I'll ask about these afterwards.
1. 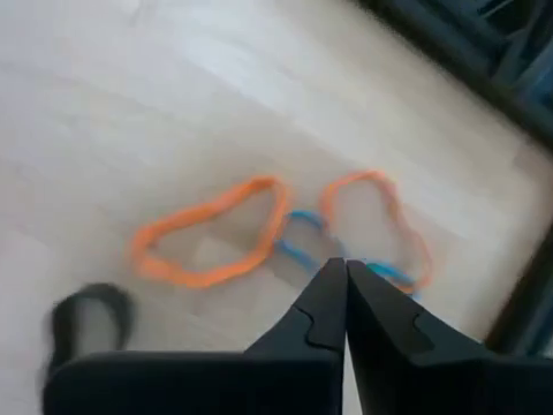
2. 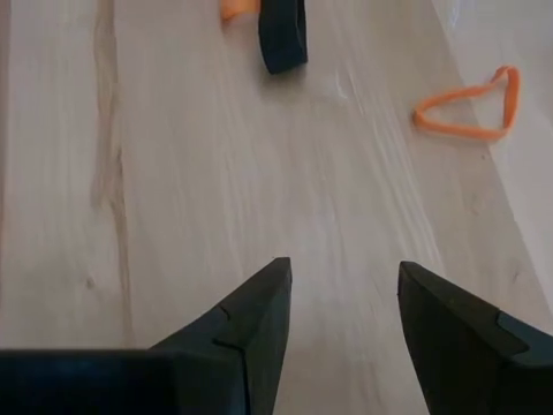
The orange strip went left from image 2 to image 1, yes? Yes.
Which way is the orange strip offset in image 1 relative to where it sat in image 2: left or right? Left.
